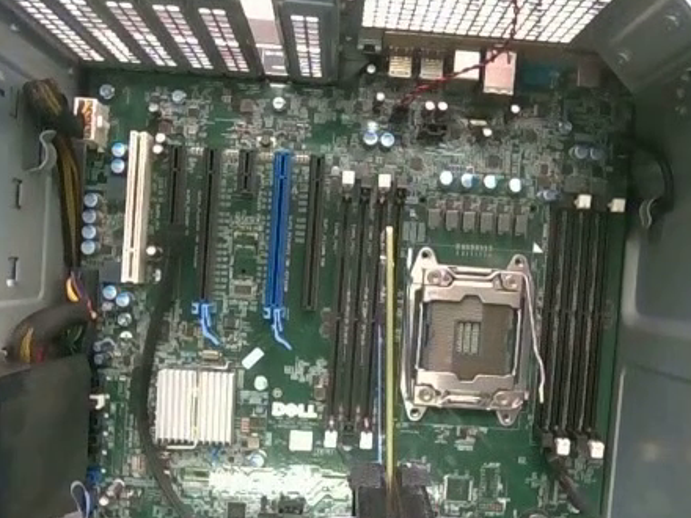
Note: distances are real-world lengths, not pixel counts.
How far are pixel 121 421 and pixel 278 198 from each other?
6.39 inches

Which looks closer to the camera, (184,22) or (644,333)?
(184,22)

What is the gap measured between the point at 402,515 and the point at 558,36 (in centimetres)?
28.3

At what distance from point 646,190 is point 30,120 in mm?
337

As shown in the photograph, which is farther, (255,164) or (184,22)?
(255,164)

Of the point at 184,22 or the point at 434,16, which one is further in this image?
the point at 434,16

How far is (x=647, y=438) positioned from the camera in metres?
0.328

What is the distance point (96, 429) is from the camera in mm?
362

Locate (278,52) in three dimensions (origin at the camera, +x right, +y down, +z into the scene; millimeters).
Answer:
(-34, -107, 327)

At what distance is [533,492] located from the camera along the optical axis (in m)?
0.367

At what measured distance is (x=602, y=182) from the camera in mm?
371

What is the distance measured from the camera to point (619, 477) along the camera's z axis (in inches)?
14.03

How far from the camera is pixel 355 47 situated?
356 mm

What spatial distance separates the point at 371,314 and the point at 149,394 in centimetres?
14.0

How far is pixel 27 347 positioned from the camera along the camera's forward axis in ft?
0.969

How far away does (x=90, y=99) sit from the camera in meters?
0.346

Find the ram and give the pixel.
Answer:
(391, 368)

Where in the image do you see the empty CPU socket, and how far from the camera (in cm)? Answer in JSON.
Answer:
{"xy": [468, 335], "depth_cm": 36.6}

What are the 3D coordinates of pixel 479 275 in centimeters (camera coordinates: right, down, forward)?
(8.0, 1.0, 36.6)
